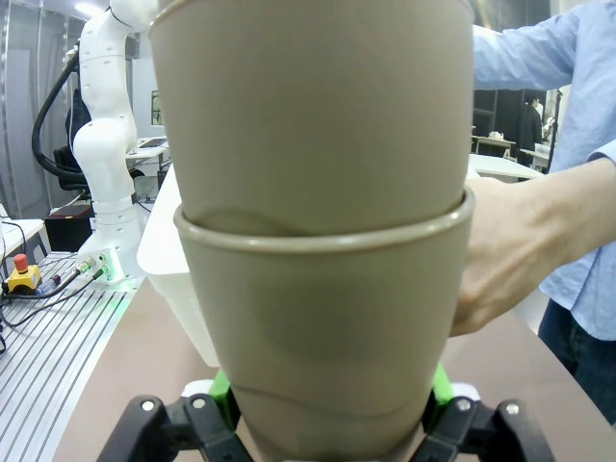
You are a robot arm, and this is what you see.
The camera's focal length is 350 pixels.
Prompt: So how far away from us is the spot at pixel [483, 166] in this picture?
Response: 72.9in

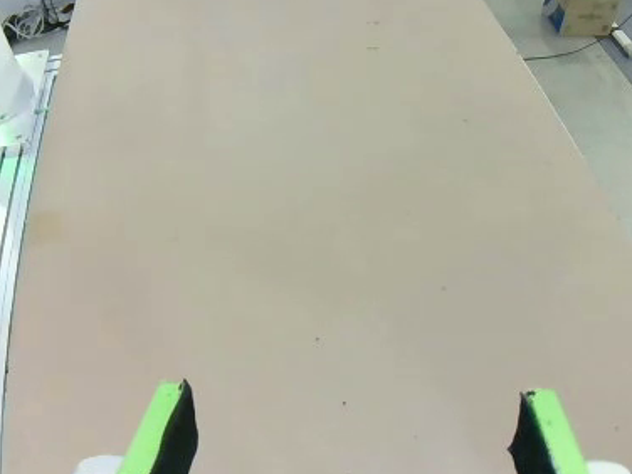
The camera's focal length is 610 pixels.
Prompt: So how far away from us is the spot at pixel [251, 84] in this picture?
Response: 27.6in

